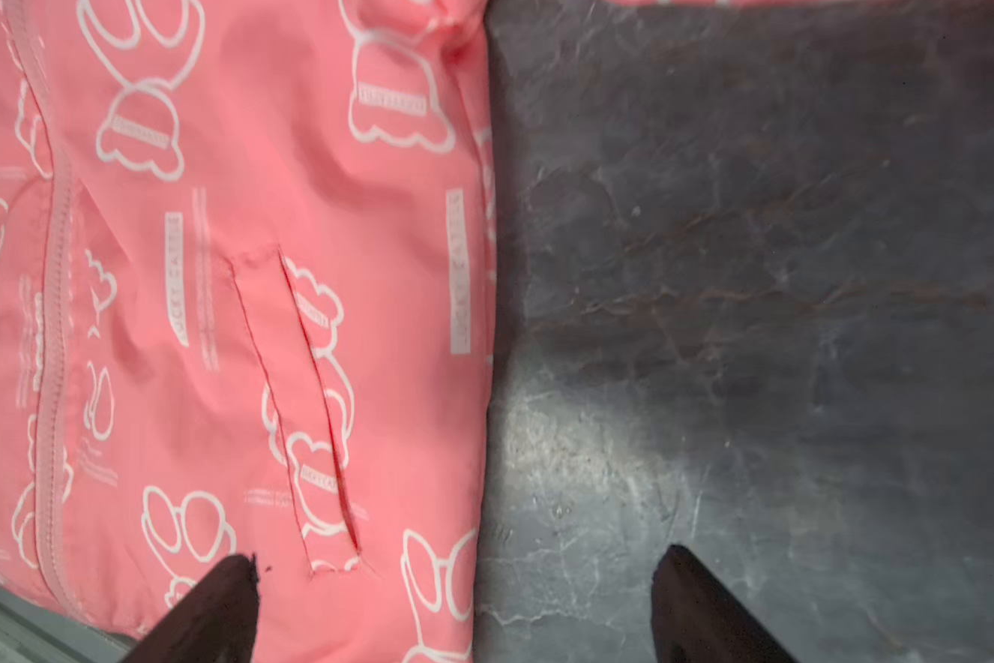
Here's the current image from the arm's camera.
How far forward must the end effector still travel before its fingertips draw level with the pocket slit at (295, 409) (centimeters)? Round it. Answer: About 7 cm, forward only.
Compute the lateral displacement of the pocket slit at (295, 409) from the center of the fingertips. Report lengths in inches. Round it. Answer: My estimate is 2 in to the left.
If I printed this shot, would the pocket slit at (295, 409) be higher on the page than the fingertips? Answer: Yes.
